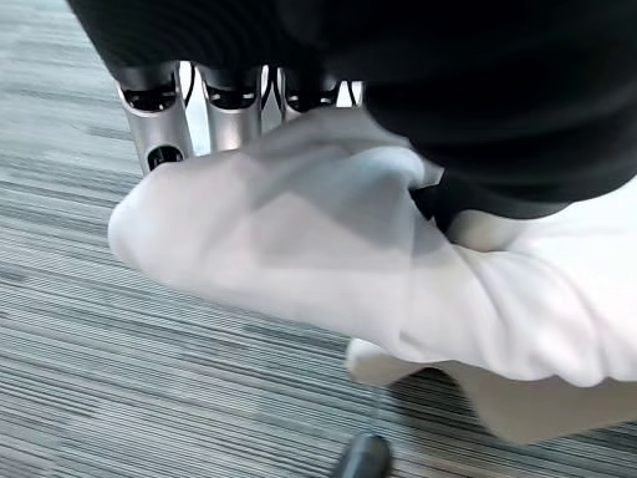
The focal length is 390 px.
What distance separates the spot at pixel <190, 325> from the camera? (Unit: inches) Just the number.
30.9
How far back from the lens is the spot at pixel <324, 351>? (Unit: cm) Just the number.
75.0
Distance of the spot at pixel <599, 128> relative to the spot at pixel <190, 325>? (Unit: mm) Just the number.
806
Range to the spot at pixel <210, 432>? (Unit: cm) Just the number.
69.9
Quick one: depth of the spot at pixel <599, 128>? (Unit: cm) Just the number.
6.6
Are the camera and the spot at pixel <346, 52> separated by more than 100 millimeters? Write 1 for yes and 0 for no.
0
